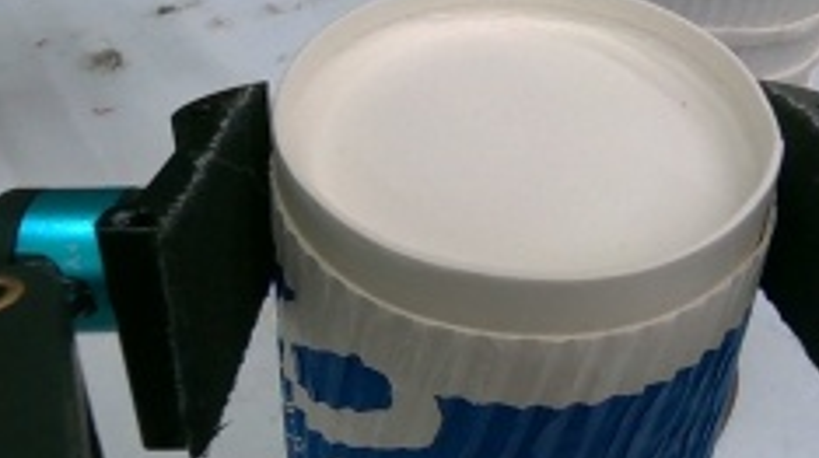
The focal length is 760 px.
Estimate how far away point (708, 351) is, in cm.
8.2
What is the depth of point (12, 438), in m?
0.052
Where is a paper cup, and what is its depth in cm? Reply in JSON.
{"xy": [526, 134], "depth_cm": 9.0}
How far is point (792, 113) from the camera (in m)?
0.094
